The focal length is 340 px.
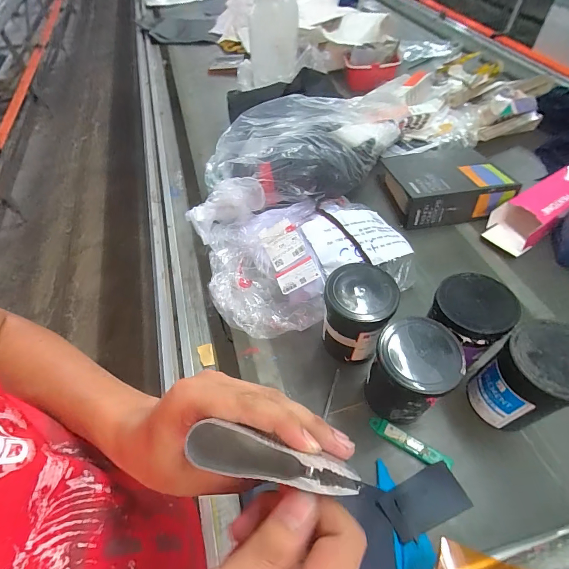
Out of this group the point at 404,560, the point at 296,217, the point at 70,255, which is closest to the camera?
the point at 404,560

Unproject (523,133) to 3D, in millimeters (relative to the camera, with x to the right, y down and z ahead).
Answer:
(669, -422, 944)

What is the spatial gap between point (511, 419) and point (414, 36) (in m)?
1.364

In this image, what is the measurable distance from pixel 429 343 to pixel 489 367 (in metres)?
0.124

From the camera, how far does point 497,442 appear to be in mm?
518

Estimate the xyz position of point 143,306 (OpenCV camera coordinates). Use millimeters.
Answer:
(-694, 106, 1665)

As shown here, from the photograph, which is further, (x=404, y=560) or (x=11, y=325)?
(x=404, y=560)

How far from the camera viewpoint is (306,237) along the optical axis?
668 mm

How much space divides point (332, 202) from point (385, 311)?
13.30 inches

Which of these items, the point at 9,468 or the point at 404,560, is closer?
the point at 9,468

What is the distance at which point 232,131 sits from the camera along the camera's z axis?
87.0 cm

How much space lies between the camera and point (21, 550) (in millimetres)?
193

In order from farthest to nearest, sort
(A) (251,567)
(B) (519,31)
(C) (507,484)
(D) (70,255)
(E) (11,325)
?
(B) (519,31) > (D) (70,255) > (C) (507,484) > (E) (11,325) > (A) (251,567)

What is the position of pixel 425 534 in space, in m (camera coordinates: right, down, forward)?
(0.188, 0.333, 0.448)

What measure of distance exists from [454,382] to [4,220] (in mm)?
2294

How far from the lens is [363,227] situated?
0.677 m

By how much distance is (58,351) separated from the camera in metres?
0.331

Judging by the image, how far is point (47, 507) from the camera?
0.214 meters

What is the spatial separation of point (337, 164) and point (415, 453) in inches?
23.21

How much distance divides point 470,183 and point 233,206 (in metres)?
0.516

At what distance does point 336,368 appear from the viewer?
23.36 inches

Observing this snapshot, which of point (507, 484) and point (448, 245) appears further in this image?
point (448, 245)

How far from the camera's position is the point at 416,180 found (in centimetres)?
76.3
